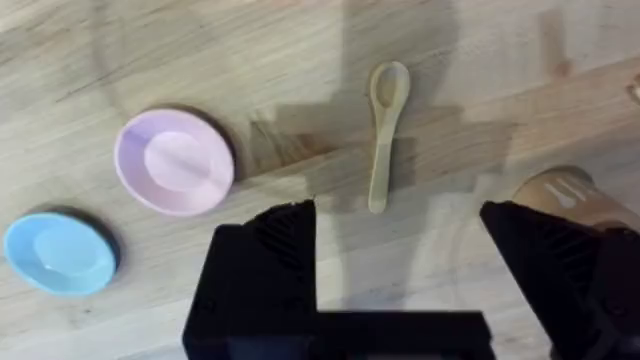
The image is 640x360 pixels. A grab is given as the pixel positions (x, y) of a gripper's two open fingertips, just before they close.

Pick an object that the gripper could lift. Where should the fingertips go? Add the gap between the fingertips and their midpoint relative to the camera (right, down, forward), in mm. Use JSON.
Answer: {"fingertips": [[120, 119], [233, 195]], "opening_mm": 90, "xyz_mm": [-96, -17, 256]}

